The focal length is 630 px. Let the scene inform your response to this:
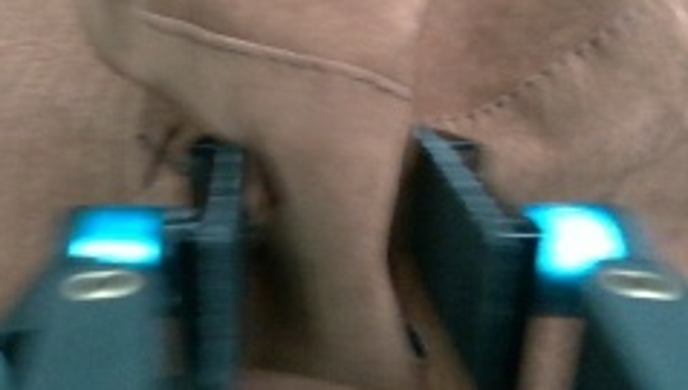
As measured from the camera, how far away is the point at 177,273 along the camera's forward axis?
77 millimetres

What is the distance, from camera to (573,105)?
0.111 meters

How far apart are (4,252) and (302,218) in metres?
0.089

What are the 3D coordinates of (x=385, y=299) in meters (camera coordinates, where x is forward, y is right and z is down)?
(0.092, 0.006, 0.015)

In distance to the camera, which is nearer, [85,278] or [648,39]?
[85,278]

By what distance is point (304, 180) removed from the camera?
0.089 metres

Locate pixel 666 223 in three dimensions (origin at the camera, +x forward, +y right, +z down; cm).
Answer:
(12.7, 6.0, 0.5)

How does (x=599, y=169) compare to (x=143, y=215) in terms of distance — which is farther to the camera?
(x=599, y=169)

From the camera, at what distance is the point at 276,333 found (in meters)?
0.097

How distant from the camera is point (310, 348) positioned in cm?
9.6

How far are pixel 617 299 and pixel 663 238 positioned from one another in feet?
0.212

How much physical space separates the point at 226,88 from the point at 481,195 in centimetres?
3.8

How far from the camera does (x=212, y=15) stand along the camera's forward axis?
8.6 centimetres

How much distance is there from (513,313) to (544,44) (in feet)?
0.179

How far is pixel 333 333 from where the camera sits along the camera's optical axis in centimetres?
9.3

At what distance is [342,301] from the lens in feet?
0.301

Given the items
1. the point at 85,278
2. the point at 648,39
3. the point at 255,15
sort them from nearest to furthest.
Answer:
the point at 85,278, the point at 255,15, the point at 648,39

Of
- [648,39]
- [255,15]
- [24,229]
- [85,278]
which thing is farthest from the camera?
[24,229]

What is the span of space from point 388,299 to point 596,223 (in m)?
0.029

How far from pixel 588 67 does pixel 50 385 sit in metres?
0.094

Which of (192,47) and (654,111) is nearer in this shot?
(192,47)

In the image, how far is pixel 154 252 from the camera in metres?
0.072

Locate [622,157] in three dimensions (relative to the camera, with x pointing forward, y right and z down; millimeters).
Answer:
(115, 47, -7)
